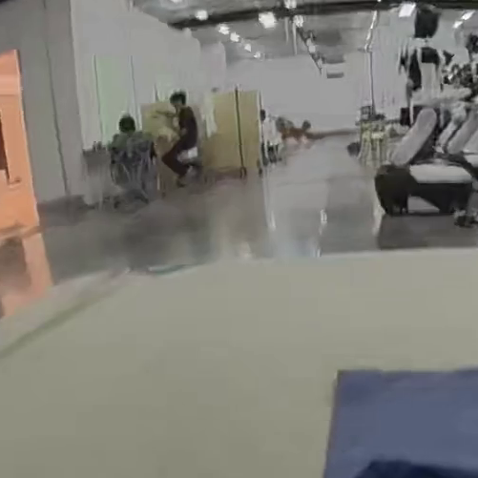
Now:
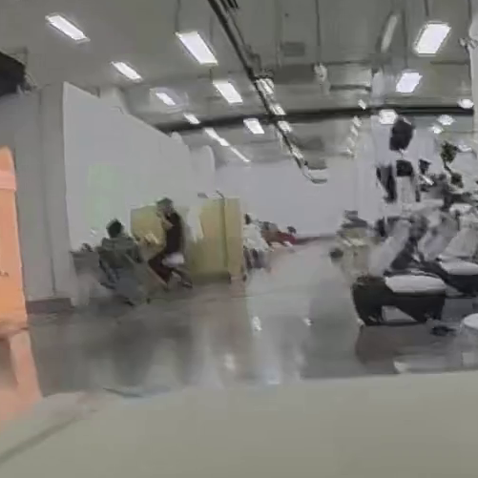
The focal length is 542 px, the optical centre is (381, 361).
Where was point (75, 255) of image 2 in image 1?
[87, 154]
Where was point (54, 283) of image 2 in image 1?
[66, 183]
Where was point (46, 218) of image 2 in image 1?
[55, 119]
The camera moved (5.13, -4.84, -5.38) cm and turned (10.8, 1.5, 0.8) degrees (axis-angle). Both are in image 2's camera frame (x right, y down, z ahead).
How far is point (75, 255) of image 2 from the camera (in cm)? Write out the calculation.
Same point in image 1: (87, 154)
Lens distortion: too large to triangulate
Depth by eye ≈ 634.1 cm
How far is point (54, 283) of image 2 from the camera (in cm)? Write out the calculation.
Same point in image 1: (66, 183)
Lens distortion: too large to triangulate
Depth by eye ≈ 638.5 cm
